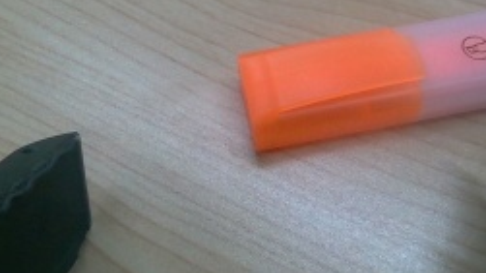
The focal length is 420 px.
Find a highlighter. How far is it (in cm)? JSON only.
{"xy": [334, 88], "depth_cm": 9.5}
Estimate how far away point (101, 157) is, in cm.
10.3
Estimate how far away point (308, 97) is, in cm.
9.5
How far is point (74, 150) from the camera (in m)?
0.08
